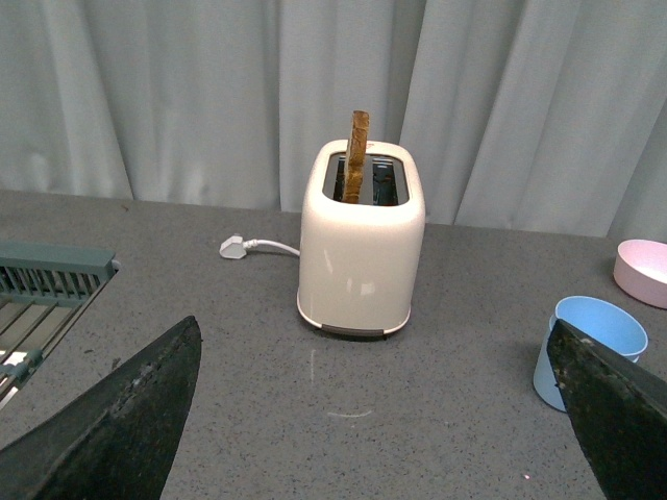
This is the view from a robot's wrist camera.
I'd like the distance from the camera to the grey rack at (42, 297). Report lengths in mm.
596 millimeters
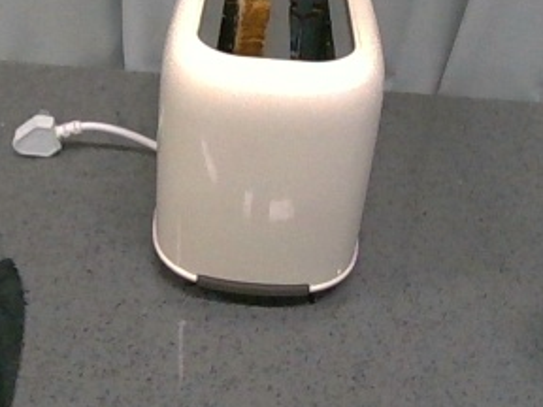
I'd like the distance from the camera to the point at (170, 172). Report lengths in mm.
439 millimeters
